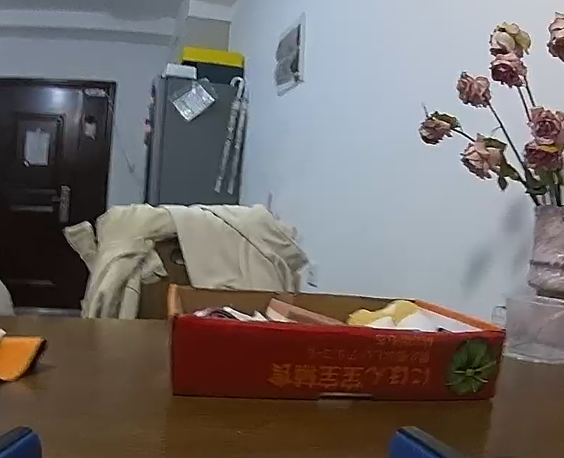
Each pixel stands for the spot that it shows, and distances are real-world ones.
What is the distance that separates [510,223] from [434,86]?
0.508 meters

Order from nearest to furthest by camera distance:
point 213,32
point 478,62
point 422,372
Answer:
1. point 422,372
2. point 478,62
3. point 213,32

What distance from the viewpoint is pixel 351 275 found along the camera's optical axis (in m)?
1.906

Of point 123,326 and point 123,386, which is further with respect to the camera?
point 123,326

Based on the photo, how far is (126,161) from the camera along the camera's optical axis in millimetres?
4776

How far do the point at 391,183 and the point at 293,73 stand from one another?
1.082 meters

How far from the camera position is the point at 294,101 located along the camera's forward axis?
2.566m

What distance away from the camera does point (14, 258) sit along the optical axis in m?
4.439

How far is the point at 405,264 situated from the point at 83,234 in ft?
2.960

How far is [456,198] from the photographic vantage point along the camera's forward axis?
1368 mm

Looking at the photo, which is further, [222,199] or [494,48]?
[222,199]

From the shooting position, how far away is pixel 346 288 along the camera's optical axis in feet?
6.323

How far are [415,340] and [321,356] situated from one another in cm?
9.2

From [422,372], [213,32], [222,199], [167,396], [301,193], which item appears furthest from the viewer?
[213,32]

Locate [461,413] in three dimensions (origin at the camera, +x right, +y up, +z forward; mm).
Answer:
(171, -165, 470)

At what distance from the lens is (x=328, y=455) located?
0.353 m

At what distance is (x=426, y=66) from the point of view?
1522mm

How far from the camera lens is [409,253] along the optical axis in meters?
1.573

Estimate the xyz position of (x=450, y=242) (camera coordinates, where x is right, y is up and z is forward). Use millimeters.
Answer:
(440, -28, 1378)

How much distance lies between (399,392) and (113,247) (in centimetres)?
95.4

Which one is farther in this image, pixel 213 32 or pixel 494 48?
pixel 213 32

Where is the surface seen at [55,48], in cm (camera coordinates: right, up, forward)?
(-199.4, 170.3, 449.8)

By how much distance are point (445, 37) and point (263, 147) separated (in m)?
1.632
